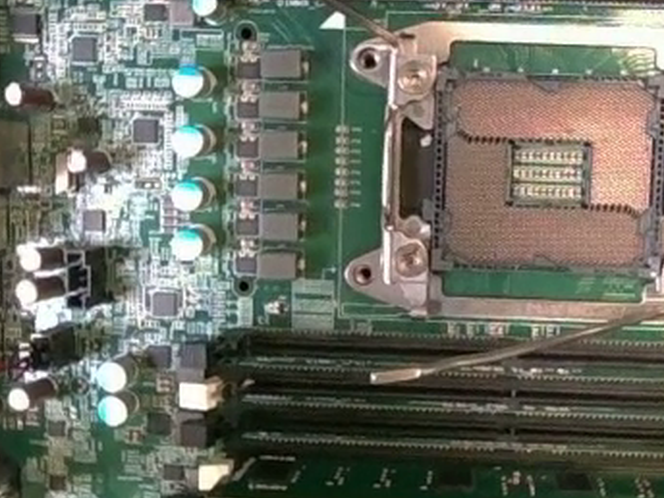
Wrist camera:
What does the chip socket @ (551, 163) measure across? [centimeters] 5.8 cm
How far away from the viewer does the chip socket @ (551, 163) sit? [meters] 0.197 m
